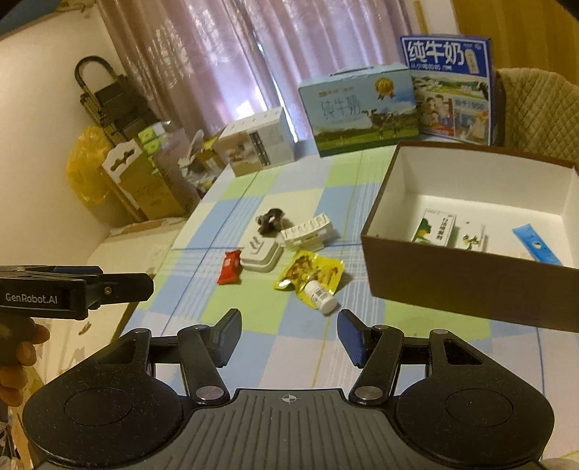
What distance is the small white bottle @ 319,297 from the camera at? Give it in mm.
369 mm.
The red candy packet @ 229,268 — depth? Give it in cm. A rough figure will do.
48 cm, roughly.
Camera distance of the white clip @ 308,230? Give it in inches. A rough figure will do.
That's 18 in.
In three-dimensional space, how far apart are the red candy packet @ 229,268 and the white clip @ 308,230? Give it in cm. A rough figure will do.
The distance is about 16 cm.
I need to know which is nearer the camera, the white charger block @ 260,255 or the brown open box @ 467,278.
The closer one is the brown open box.
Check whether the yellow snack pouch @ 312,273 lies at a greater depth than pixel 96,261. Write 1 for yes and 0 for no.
0
